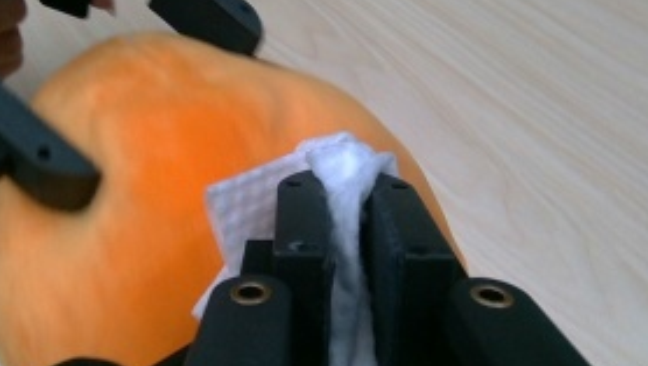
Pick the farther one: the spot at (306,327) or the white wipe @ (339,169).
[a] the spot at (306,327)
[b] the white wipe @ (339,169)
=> b
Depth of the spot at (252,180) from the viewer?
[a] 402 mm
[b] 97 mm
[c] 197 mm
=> b
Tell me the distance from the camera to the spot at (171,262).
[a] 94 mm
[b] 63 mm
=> a
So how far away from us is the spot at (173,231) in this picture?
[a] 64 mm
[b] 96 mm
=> b
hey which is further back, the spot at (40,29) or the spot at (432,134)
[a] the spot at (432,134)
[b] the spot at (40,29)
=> b
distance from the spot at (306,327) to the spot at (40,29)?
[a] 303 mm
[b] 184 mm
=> a
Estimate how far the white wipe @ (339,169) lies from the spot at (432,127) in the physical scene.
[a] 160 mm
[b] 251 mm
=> a
